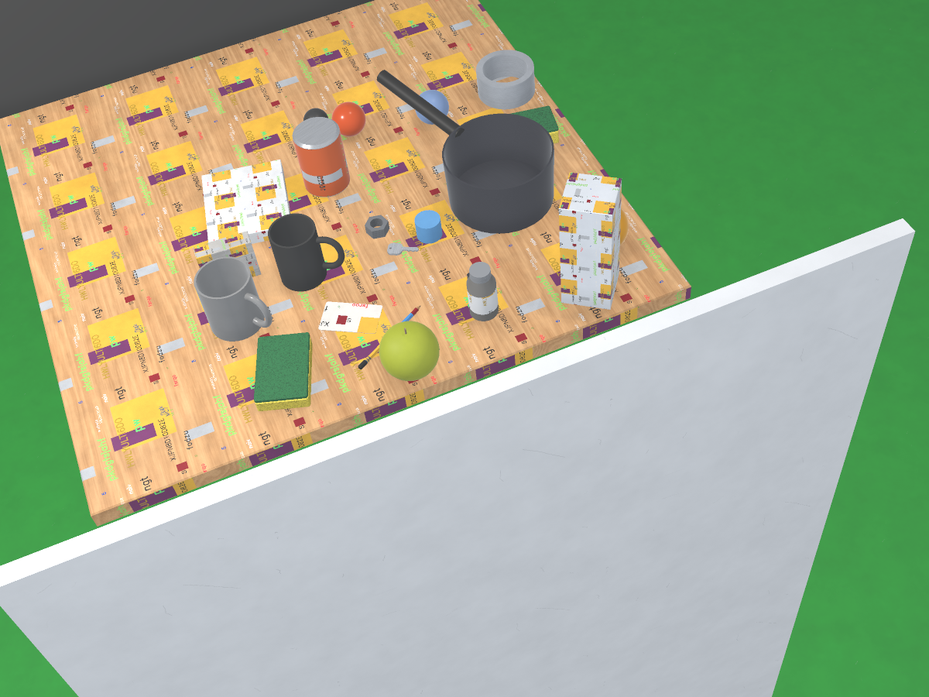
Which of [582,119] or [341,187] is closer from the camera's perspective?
[341,187]

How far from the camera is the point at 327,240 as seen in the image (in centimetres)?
171.0

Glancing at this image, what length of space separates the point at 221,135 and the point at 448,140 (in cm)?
43.8

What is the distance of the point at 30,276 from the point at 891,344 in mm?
2109

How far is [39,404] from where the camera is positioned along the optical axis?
274.2 centimetres

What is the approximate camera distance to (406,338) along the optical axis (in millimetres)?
1589

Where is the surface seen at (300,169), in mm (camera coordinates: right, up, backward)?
(-259, 284, -1863)

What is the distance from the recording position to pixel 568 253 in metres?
1.619

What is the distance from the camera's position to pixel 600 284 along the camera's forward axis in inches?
65.04

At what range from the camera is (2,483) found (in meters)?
2.611

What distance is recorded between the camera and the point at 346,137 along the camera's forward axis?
197.1 cm

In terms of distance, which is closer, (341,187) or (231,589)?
(231,589)

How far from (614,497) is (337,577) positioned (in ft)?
1.054

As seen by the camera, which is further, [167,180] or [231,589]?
[167,180]

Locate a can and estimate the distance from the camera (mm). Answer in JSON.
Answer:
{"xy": [321, 156], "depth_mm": 1813}

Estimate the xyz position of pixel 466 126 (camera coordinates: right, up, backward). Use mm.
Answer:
(3, 345, -1828)

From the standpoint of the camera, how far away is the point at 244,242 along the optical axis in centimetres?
173.4

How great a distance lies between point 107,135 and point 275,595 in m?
1.136
